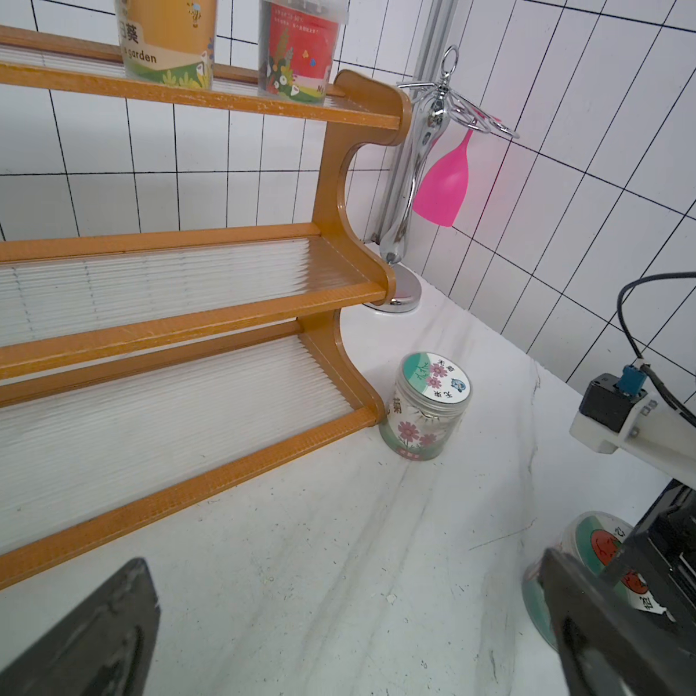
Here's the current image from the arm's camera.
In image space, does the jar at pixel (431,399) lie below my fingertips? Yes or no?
no
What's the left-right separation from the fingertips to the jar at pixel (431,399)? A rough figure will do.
right: 9 cm
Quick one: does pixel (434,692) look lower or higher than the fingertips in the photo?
lower
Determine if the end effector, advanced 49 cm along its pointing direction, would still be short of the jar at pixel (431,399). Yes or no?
no
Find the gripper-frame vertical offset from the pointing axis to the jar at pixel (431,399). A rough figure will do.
down: 13 cm
